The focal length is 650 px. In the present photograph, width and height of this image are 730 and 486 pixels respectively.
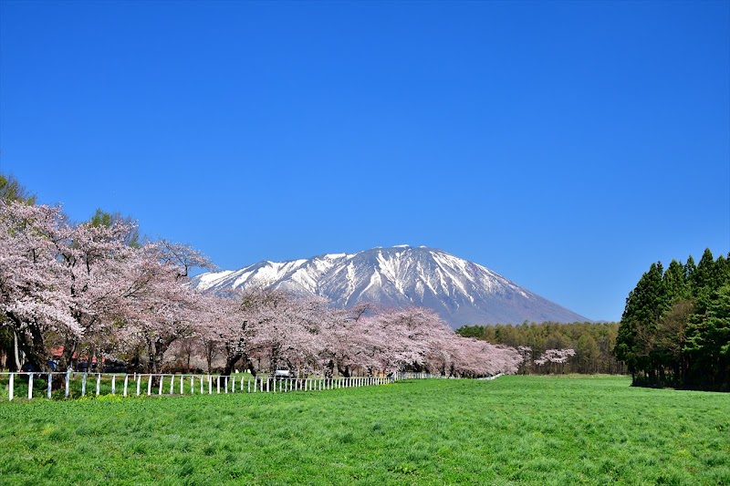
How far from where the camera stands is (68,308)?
25125 mm

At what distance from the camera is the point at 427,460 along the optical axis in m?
11.8

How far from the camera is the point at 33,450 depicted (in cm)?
1058

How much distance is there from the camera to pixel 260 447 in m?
12.4

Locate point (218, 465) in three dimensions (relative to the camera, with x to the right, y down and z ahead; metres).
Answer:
(-2.36, 3.59, 10.44)

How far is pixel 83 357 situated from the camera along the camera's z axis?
58469mm

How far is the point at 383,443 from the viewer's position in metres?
13.5

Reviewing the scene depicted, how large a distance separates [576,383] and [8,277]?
192ft

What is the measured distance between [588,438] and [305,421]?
6.93 metres

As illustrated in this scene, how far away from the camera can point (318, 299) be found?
198 feet

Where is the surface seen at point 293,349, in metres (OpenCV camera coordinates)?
(-5.03, 7.49, 45.47)

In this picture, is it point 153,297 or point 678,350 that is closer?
point 153,297

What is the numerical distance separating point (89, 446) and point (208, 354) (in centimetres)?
3819

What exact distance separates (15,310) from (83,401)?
14.7 ft

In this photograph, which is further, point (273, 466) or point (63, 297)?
point (63, 297)

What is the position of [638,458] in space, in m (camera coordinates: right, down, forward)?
(5.34, 4.21, 12.66)

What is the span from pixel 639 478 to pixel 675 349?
5585 centimetres

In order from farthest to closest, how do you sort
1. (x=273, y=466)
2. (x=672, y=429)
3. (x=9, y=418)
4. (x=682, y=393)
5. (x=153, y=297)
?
(x=682, y=393) > (x=153, y=297) > (x=672, y=429) > (x=9, y=418) > (x=273, y=466)

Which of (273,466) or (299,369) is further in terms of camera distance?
(299,369)

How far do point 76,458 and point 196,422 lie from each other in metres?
5.62

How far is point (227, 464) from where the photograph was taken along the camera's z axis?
415 inches

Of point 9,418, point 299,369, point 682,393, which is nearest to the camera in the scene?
point 9,418

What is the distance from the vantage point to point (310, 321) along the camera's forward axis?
181 feet
